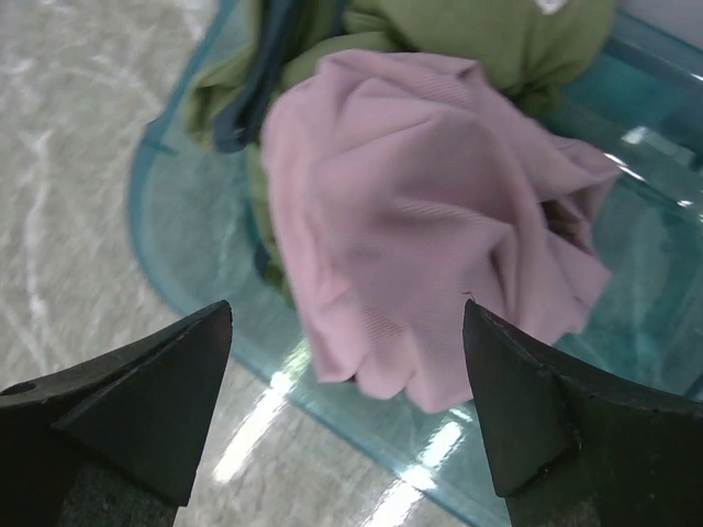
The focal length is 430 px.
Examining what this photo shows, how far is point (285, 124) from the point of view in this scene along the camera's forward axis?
0.731 feet

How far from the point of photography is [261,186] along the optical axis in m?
0.277

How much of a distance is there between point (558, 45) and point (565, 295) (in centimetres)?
12.2

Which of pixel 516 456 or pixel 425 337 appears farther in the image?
pixel 425 337

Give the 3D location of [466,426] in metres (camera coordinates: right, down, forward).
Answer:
(0.074, 0.115, 0.299)

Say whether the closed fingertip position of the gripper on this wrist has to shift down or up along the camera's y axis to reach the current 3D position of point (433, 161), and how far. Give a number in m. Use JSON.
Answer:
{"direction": "up", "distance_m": 0.059}

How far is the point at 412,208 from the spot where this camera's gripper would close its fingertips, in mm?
56

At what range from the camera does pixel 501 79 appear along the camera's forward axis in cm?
21.5

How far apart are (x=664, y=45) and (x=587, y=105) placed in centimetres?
5.2

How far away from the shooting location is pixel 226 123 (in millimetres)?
240

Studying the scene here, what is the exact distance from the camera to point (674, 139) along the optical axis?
258 mm

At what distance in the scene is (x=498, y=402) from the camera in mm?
112

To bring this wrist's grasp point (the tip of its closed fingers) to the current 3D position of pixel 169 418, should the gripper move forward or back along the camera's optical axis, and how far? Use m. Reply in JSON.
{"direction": "back", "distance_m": 0.045}

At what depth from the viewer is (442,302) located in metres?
0.198

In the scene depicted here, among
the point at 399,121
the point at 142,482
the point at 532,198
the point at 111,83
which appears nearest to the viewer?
the point at 142,482

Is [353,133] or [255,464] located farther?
[255,464]

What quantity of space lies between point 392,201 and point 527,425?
0.341ft

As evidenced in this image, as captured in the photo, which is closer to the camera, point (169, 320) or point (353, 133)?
point (353, 133)

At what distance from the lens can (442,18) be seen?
210mm

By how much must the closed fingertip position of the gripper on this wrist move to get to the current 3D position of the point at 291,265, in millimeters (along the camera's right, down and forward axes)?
(-34, -16, 101)

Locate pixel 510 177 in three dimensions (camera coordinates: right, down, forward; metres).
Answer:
(0.067, -0.037, 0.192)

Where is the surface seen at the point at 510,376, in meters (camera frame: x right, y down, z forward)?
(0.036, 0.027, 0.103)

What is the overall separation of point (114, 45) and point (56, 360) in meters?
0.268

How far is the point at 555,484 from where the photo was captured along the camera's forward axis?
79 millimetres

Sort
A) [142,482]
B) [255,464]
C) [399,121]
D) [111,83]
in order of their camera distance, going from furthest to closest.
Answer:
[111,83], [255,464], [399,121], [142,482]

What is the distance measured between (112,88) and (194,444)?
0.341 metres

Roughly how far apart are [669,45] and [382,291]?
18.7 centimetres
